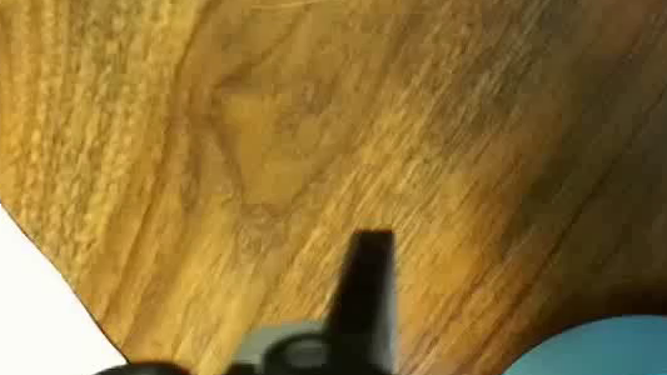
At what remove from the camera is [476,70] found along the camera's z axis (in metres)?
0.298

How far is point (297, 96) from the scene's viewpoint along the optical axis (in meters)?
0.308

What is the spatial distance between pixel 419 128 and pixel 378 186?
1.10 inches

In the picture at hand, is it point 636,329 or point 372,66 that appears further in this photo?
point 636,329

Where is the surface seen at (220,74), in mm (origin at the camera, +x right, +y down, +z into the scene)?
(-35, -37, 304)

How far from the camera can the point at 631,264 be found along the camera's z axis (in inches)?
13.37

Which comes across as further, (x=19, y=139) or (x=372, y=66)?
(x=19, y=139)

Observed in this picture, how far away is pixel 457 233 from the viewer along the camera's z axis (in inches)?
13.22

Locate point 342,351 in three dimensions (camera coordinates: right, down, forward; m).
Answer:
(0.001, 0.021, 0.117)

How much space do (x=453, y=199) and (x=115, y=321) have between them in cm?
13.7

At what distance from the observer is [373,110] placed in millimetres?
309

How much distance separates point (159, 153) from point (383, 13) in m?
0.092

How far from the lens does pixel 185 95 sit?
309 mm

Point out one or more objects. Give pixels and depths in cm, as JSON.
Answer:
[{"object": "round blue plastic bowl", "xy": [612, 351], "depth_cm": 32.7}]

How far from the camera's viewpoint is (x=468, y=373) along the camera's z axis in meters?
0.375

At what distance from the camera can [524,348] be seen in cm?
36.8

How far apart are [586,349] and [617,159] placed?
7.5 cm

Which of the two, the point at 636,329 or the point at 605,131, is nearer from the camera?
the point at 605,131
